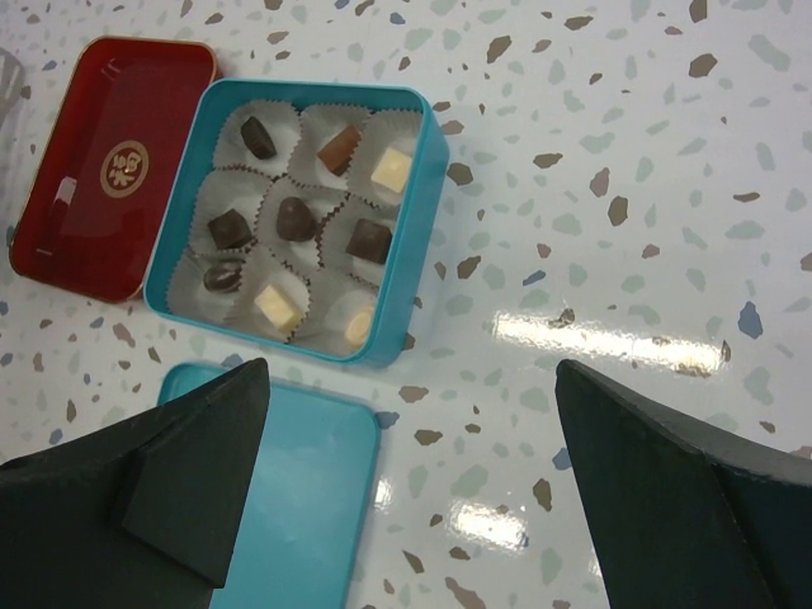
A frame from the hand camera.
(1) For the longest reach from an image edge to the red tray at x=91, y=218, should the arm enter from the right or left edge?
Solution: Right
(2) Turn this picture through a full turn: is the red tray at x=91, y=218 then on the left or right of it?
Solution: Left
